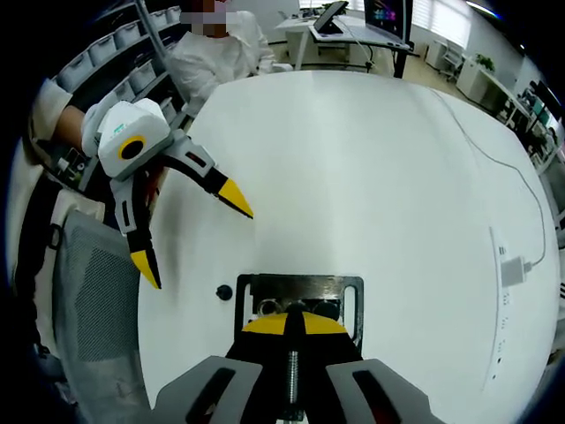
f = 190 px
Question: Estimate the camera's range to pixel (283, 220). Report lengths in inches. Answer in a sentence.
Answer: Pixel (283, 220) is at a depth of 8.8 inches.

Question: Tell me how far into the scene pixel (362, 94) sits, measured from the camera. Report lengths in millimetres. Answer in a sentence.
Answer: Pixel (362, 94) sits 311 millimetres from the camera.

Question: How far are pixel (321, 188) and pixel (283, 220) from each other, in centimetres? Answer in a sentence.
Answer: distance from pixel (321, 188) to pixel (283, 220) is roughly 6.4 centimetres

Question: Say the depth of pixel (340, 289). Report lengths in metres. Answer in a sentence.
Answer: The camera sees pixel (340, 289) at a depth of 0.147 metres.

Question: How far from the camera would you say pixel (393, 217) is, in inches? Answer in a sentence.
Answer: The depth of pixel (393, 217) is 8.2 inches.

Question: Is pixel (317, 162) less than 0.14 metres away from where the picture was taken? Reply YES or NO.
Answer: NO

